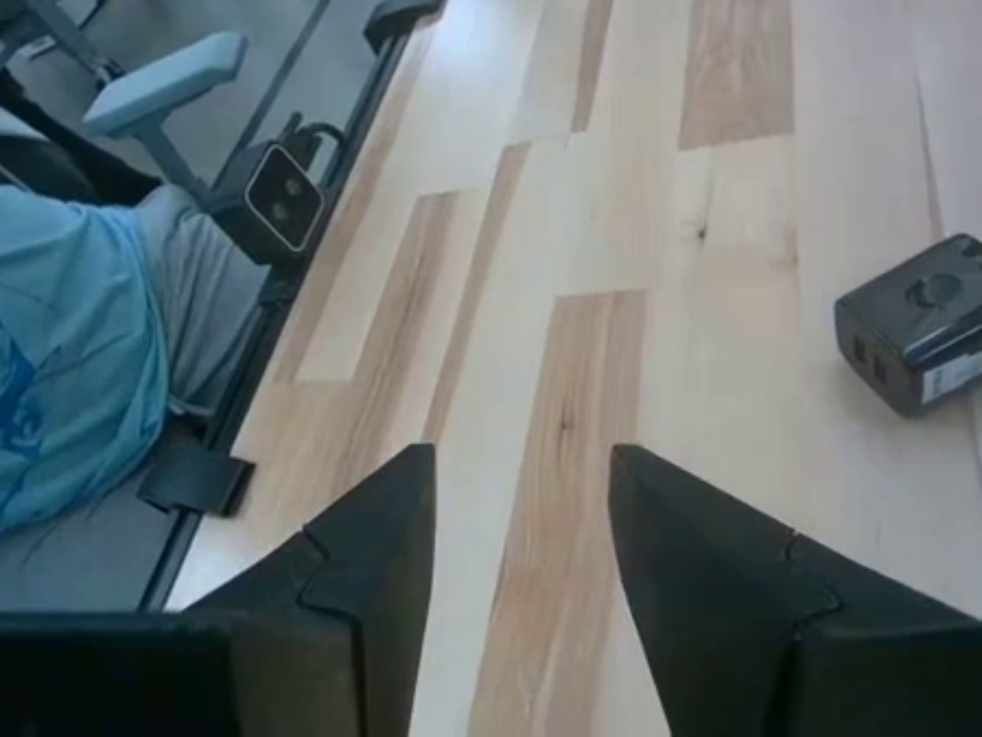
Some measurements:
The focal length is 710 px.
**Question:** From fingertips to the black charger located at 937,329, what's the distance? Answer in a sentence.
**Answer:** The gap from the gripper tips to the black charger located at 937,329 is around 13.8 cm.

